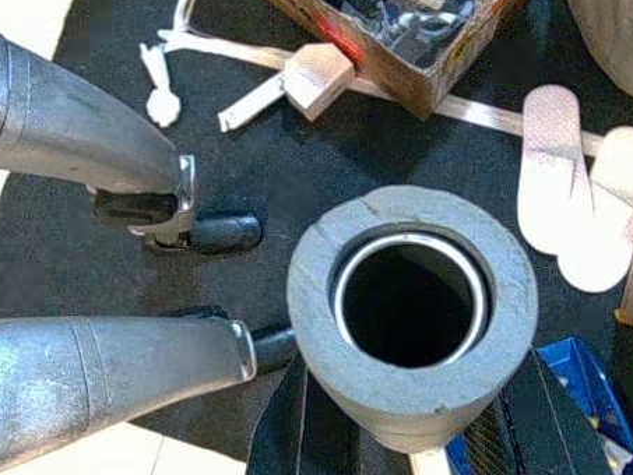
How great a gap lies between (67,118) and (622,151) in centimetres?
77.8

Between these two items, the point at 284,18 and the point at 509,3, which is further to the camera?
the point at 284,18

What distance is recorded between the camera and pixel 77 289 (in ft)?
3.193

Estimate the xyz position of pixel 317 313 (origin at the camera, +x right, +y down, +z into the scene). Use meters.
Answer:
(0.000, 0.009, 0.071)

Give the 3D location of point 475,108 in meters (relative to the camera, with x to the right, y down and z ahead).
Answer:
(0.257, -0.209, 0.887)

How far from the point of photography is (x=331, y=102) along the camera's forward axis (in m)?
0.925

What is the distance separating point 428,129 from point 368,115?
0.331ft

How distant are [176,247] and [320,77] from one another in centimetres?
34.9

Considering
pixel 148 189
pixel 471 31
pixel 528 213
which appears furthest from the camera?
pixel 528 213

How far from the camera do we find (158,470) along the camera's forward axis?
0.929 metres

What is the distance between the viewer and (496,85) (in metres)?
0.885

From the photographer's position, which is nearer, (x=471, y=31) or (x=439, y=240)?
(x=439, y=240)

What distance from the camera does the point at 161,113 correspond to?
946mm

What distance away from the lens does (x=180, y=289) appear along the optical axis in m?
0.938

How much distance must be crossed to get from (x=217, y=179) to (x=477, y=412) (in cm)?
89.9

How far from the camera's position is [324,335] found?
6.9 centimetres

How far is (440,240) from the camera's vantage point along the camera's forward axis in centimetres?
7.1

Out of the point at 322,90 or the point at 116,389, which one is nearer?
the point at 116,389

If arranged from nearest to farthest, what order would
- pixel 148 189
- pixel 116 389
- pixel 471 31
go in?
pixel 116 389 < pixel 148 189 < pixel 471 31

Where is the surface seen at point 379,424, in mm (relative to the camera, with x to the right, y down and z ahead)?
(8, 23, 70)

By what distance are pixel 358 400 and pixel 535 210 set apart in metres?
0.857

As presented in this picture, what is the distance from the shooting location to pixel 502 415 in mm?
74
